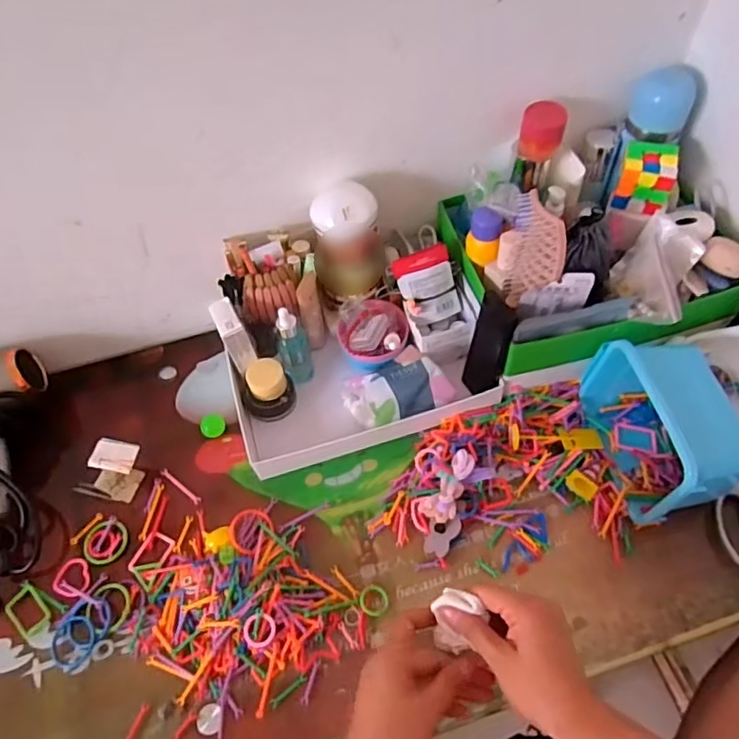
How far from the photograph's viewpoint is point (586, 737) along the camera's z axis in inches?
14.87

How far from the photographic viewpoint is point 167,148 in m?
0.590

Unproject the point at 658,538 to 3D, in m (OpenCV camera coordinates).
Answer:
(0.305, 0.179, 0.616)

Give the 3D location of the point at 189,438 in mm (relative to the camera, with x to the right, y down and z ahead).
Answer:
(-216, 82, 699)

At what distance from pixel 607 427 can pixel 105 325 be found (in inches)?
24.55

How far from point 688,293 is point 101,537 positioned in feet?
2.284

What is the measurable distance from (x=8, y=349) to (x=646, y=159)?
75.2 centimetres

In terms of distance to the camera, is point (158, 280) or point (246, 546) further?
point (158, 280)

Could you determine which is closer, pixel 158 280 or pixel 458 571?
pixel 458 571

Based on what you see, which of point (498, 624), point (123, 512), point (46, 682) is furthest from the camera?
point (123, 512)

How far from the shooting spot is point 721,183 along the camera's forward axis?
647 mm

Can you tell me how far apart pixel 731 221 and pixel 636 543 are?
0.371 metres

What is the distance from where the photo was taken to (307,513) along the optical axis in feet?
2.126

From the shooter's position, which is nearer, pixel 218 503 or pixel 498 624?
pixel 498 624

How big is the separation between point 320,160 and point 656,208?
37.8cm

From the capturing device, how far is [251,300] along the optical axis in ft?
2.163

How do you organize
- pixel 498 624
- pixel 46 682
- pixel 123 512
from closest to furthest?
pixel 498 624 < pixel 46 682 < pixel 123 512

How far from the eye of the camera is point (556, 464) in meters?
0.643

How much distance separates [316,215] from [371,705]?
471mm

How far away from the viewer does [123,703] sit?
0.550 metres

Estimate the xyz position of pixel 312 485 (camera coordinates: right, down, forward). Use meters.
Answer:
(-0.065, 0.133, 0.667)

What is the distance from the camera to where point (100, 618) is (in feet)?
1.938

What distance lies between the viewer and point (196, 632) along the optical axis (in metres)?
0.575
